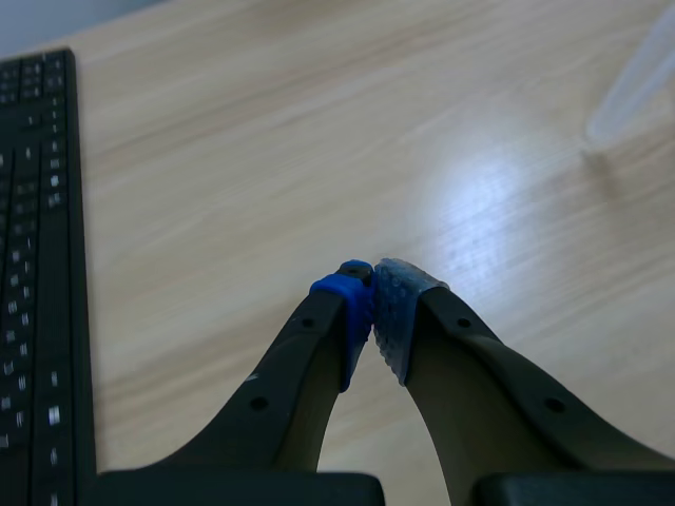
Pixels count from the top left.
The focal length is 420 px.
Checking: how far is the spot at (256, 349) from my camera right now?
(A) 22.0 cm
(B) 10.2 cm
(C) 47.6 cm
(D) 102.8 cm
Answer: A
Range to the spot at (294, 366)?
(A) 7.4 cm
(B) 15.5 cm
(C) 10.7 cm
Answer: A
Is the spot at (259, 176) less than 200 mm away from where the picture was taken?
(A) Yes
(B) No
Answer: B
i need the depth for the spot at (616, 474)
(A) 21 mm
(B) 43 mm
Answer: B
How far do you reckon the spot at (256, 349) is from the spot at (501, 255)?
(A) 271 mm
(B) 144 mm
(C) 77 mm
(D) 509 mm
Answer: B
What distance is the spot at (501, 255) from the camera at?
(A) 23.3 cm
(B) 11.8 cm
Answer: A
